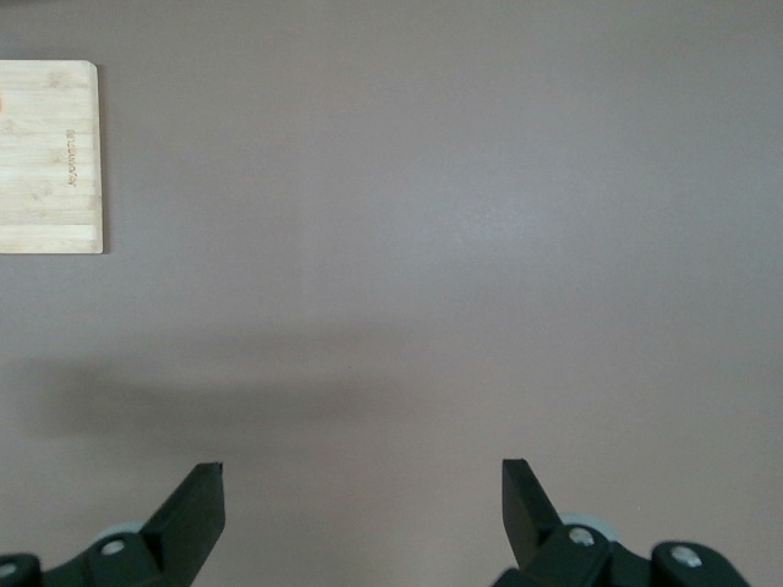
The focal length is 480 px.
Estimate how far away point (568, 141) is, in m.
0.593
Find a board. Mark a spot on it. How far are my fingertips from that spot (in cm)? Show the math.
Where the fingertips would meet: pixel (363, 467), depth: about 16.4 cm
Board: pixel (50, 135), depth: about 59.1 cm
Ahead = object depth - fingertip depth = 59.1 - 16.4 = 42.7 cm
Right of the fingertips: about -42.3 cm
Down from the fingertips: about -26.2 cm
Straight-line distance = sqrt(ahead^2 + right^2 + down^2) = sqrt(42.7^2 + (-42.3)^2 + (-26.2)^2) = 65.6 cm
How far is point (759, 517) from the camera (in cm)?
61.9
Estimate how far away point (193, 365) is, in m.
0.621
